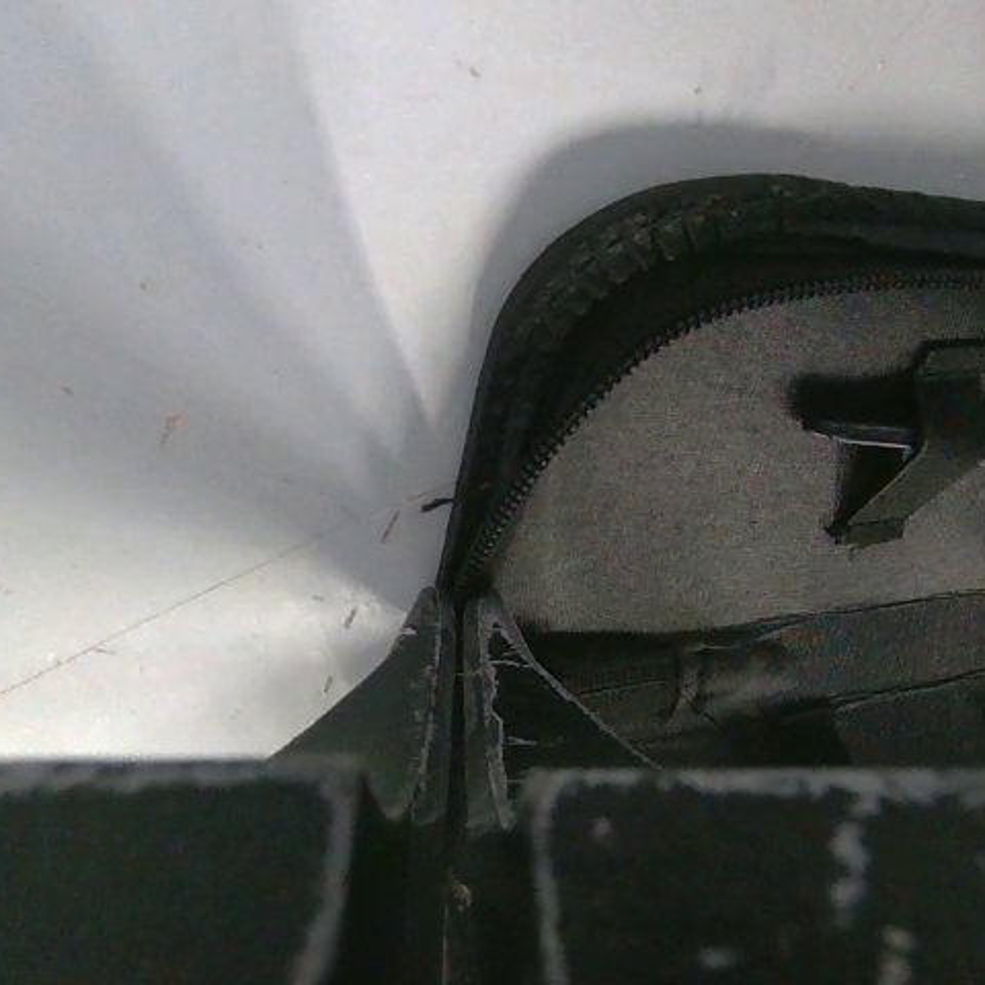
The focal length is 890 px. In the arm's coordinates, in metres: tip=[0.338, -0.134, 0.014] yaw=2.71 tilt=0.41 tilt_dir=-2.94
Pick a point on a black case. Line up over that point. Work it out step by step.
Black case: at (731, 319)
Where the gripper would land: (456, 590)
Offset right in the picture ≈ 0.043 m
Offset up in the picture ≈ 0.046 m
Picture right, in the arm's axes = (cos(yaw), sin(yaw)) = (cos(2.71), sin(2.71)) = (-0.908, 0.418)
Picture up, in the arm's axes = (-sin(yaw), cos(yaw)) = (-0.418, -0.908)
Move = offset right × picture right + offset up × picture up = 0.043 × (-0.908, 0.418) + 0.046 × (-0.418, -0.908) = (-0.058, -0.024) m
New position = tip + move = (0.338, -0.134) + (-0.058, -0.024) = (0.280, -0.158) m
Distance to move = √((-0.058)² + (-0.024)²) = 0.063 m
Already lined up (within 0.02 m)? 0.063 ≥ 0.02, so no
